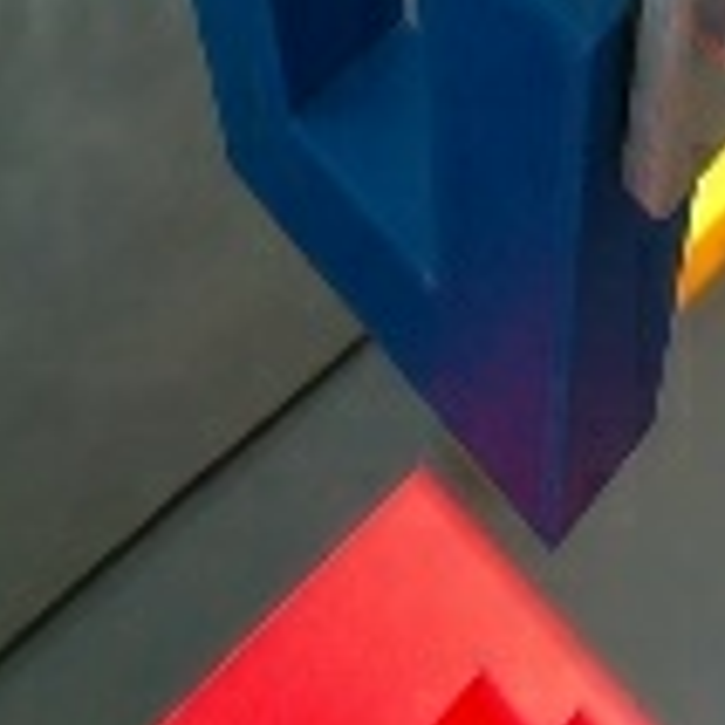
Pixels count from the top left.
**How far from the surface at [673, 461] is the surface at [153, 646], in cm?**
Just about 23.6 cm.

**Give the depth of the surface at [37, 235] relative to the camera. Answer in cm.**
It's 45.2 cm away.

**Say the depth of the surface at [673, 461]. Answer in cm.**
It's 49.0 cm away.

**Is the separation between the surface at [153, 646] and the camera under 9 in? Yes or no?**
No

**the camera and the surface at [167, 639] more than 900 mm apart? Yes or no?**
No

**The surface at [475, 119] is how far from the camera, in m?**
It's about 0.146 m away.

